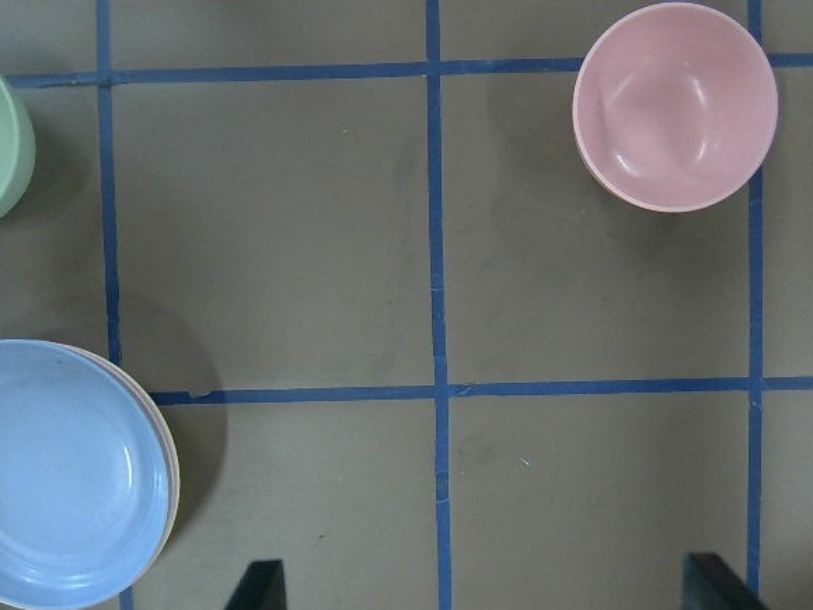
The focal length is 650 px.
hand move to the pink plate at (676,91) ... Right: 16 cm; up: 21 cm; forward: 33 cm.
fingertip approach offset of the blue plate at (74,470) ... 33 cm.
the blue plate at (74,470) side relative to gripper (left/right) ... Left.
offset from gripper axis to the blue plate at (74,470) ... Left: 28 cm; down: 7 cm.
